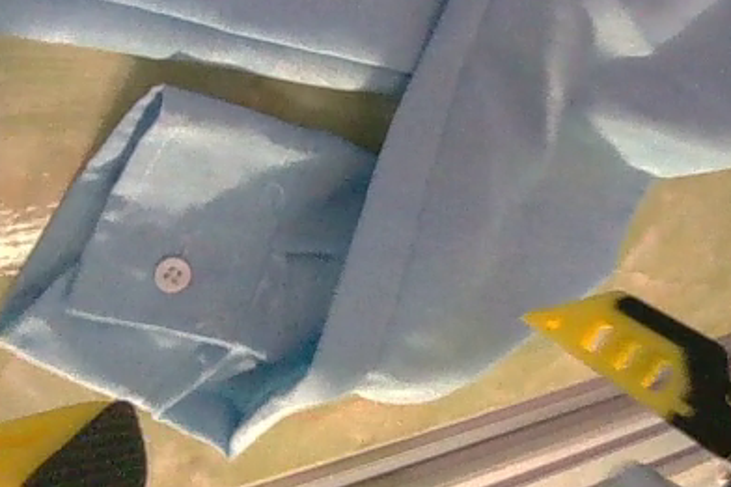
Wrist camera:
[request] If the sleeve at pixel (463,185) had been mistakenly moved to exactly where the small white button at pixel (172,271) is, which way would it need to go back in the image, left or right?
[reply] right
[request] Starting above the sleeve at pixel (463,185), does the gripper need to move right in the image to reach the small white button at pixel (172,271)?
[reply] no
